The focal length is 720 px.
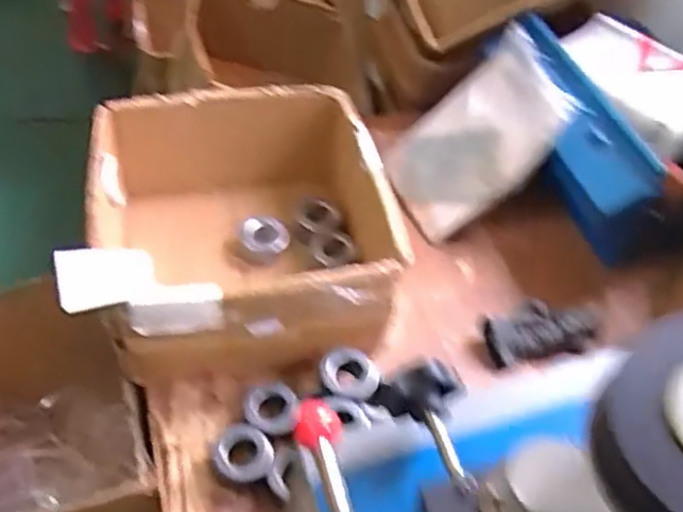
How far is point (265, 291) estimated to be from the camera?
0.741 m

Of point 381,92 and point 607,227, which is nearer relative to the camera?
point 607,227

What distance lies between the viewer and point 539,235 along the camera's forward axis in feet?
3.383

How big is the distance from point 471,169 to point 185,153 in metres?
0.400

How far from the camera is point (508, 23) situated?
3.300 ft

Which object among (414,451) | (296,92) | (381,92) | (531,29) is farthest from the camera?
(381,92)

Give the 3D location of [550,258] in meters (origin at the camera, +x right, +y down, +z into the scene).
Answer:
(0.296, 0.004, 1.026)

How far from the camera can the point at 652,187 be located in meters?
0.898

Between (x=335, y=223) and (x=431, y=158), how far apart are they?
7.60 inches

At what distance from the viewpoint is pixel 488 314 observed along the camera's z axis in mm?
929

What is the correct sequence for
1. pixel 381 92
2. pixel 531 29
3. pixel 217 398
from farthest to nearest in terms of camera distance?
pixel 381 92 > pixel 531 29 > pixel 217 398

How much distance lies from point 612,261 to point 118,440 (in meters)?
0.752

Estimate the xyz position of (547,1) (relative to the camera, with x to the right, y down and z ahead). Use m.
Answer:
(0.308, -0.380, 1.083)

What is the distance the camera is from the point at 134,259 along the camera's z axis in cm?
73.8

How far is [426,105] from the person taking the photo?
3.883ft

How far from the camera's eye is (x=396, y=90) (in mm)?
1231

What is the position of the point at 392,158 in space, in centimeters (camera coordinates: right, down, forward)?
(7.7, -14.7, 109.0)

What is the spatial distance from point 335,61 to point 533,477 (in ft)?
3.408

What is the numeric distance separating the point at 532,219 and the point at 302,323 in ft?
1.357

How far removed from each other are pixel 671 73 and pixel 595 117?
0.157 metres

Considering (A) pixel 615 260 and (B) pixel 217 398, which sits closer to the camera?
(B) pixel 217 398

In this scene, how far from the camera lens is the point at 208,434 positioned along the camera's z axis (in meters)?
0.807

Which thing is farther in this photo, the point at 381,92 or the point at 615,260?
the point at 381,92
